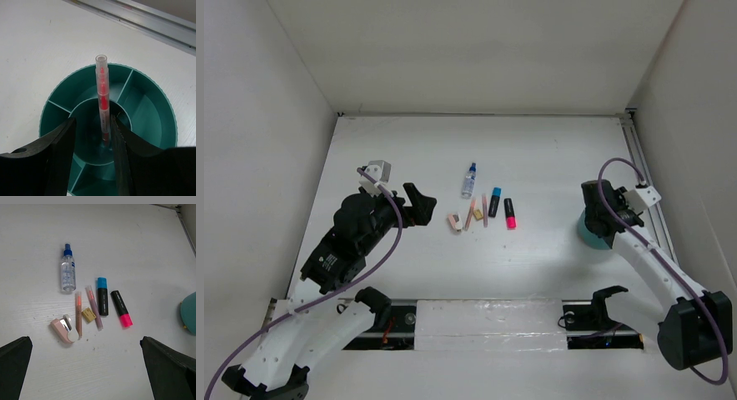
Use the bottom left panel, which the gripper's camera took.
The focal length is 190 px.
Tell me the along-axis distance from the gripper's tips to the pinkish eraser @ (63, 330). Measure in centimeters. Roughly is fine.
About 15 cm.

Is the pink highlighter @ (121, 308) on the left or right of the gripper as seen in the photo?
Right for the pink highlighter @ (121, 308).

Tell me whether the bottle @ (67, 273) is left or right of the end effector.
Pretty sure it's left.

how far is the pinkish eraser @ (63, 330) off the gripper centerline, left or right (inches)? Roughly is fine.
Probably 2 in to the left.

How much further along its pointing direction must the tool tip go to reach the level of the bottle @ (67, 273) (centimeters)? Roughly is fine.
Estimated 28 cm.

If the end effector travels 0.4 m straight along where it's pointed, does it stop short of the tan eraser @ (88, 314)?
no

